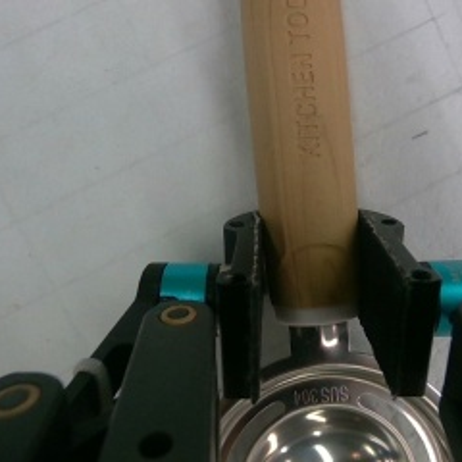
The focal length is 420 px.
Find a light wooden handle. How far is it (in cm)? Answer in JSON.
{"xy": [301, 124], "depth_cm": 8.4}
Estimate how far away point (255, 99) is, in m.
0.088
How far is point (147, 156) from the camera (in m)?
0.106
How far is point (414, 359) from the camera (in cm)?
6.8
